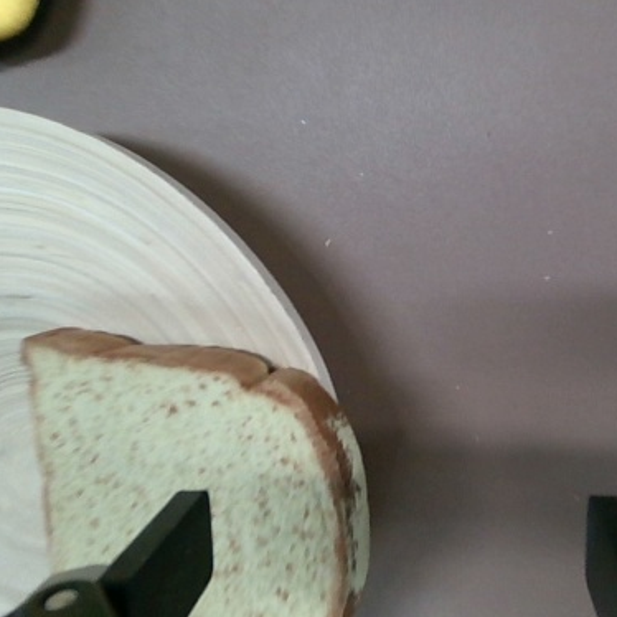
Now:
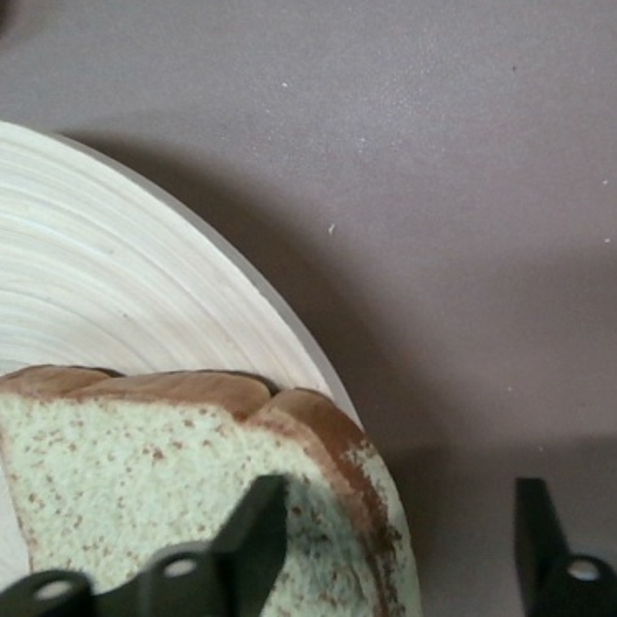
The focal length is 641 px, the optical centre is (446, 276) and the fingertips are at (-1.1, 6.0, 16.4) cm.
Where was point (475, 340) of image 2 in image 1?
[435, 346]
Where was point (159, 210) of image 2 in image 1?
[193, 213]
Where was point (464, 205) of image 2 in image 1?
[437, 237]
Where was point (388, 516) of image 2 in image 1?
[352, 472]
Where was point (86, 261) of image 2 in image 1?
[125, 247]
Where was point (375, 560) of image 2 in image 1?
[339, 503]
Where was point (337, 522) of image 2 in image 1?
[313, 472]
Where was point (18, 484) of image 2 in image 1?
[43, 424]
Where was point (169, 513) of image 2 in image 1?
[176, 457]
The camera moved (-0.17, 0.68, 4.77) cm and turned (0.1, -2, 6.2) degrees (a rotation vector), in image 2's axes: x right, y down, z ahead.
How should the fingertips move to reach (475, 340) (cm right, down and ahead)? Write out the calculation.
Match in image 1: (435, 346)
Lens distortion: small
Without the rotation = (435, 346) rotated by (-0.1, 2, -6.2) degrees = (465, 347)
Disparity in x = 465 − 475 = -10 px
Pixels from centre = 465 − 446 = 19 px
Depth = (focal length × move right − pixels from centre × move ahead) ÷ disparity = (641 × (-0.17) − 19 × 4.77) ÷ (-10) = (-108.97 − 90.63) ÷ (-10) = -199.6 ÷ (-10) = 20.0 cm
Right of the camera = (x − centre x) × depth ÷ focal length = (475 − 446) × 20.0 ÷ 641 = 0.9 cm
Down from the camera = (y − centre y) × depth ÷ focal length = (340 − 276) × 20.0 ÷ 641 = 2.0 cm
Offset = (right, down, depth) − fingertips = (0.9, 2.0, 20.0) − (-1.1, 6.0, 16.4) = (2.0, -4.0, 3.6) cm
Would closing now pinch that exact spot? no
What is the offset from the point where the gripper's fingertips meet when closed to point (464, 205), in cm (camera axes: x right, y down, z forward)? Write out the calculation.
Match in image 1: (437, 237)
Lens distortion: small
Without the rotation = (437, 237) rotated by (-0.1, 2, -6.2) degrees = (455, 238)
Disparity in y = 238 − 205 = 33 px
Pixels from centre = 238 − 276 = -38 px
Depth = (focal length × move down − pixels from centre × move ahead) ÷ disparity = (641 × 0.68 − (-38) × 4.77) ÷ 33 = (435.88 − (-181.26)) ÷ 33 = 617.14 ÷ 33 = 18.7 cm
Right of the camera = (x − centre x) × depth ÷ focal length = (464 − 446) × 18.7 ÷ 641 = 0.5 cm
Down from the camera = (y − centre y) × depth ÷ focal length = (205 − 276) × 18.7 ÷ 641 = -2.1 cm
Offset = (right, down, depth) − fingertips = (0.5, -2.1, 18.7) − (-1.1, 6.0, 16.4) = (1.6, -8.1, 2.3) cm
Would closing now pinch that exact spot? no
